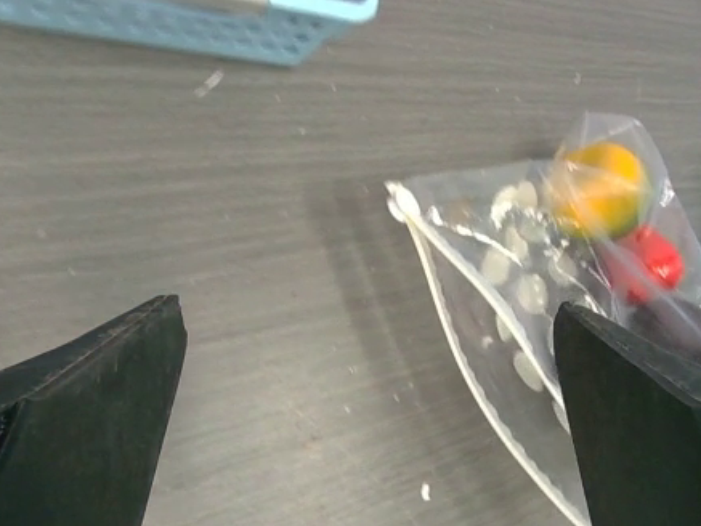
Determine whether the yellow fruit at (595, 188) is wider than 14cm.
no
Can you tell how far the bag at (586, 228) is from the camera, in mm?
It's about 440mm away.
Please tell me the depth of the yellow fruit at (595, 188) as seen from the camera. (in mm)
Around 423mm.
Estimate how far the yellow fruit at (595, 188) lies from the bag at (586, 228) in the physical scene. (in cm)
~3.2cm
